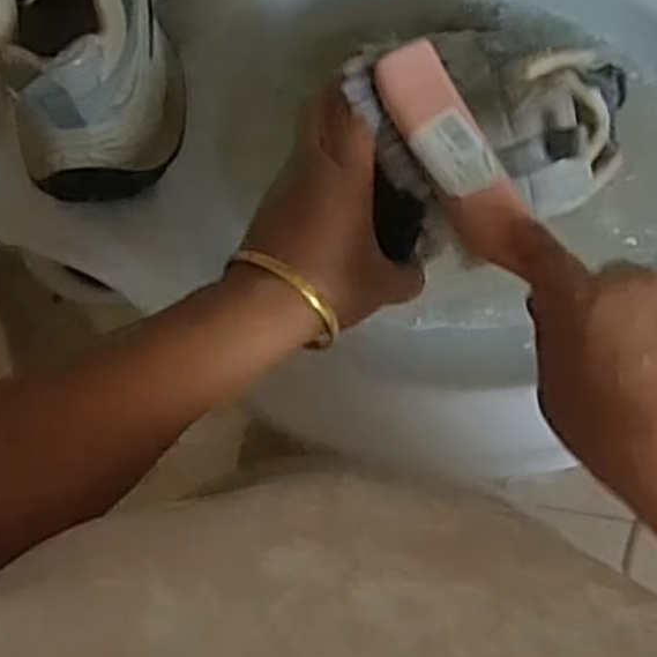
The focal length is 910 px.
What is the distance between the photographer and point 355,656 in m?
0.208

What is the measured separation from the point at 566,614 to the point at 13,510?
0.612 feet

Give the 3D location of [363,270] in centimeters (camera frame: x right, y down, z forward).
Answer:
(1.6, -2.8, 44.0)

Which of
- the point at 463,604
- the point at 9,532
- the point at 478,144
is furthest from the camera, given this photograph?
the point at 478,144

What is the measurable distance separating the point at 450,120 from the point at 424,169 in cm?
2.5

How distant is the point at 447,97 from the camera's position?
43.6cm

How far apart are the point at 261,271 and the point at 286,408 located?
0.151 meters

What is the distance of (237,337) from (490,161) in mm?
144

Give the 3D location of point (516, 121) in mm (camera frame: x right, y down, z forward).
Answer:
(89, -98, 443)

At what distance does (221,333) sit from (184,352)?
0.067 ft

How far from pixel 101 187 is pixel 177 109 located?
68 mm

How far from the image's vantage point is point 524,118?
0.442 m

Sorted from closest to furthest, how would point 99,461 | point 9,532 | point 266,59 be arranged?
point 9,532, point 99,461, point 266,59

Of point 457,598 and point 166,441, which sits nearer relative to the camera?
point 457,598

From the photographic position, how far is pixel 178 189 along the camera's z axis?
0.571 m

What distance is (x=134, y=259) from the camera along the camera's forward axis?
554 mm

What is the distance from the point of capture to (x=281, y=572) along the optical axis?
231mm

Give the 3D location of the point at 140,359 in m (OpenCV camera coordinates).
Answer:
(-0.076, 0.013, 0.360)

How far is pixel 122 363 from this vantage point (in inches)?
13.93

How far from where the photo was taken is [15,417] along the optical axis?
316 millimetres

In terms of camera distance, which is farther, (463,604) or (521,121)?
(521,121)

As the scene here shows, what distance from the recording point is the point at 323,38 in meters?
0.602

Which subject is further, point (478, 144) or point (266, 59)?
point (266, 59)
